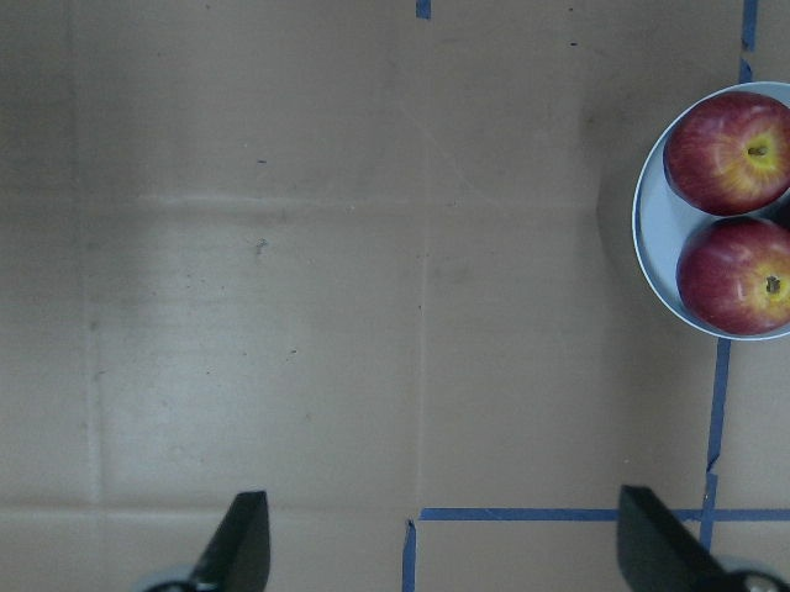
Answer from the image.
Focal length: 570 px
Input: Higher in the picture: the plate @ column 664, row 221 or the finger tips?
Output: the plate @ column 664, row 221
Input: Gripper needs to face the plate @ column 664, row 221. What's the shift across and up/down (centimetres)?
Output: 18.0 to the right, 8.6 up
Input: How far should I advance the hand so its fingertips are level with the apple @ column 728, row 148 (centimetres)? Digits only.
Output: 20.7
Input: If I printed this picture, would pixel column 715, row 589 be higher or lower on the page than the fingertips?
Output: lower
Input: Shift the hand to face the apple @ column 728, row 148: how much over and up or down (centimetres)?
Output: 19.0 to the right, 12.9 up
